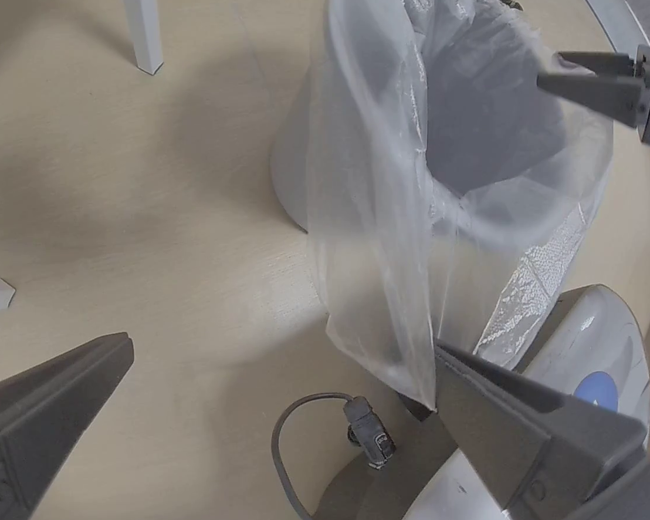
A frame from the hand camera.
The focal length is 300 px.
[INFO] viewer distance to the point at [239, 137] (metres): 0.341
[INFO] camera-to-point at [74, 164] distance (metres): 0.258
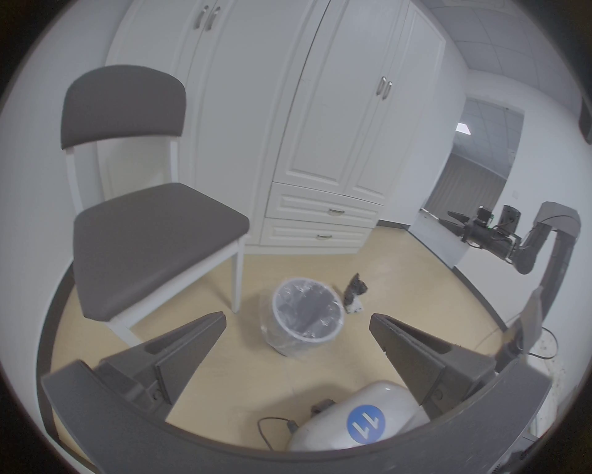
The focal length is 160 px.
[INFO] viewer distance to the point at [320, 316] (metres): 0.511
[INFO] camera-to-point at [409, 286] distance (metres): 1.088
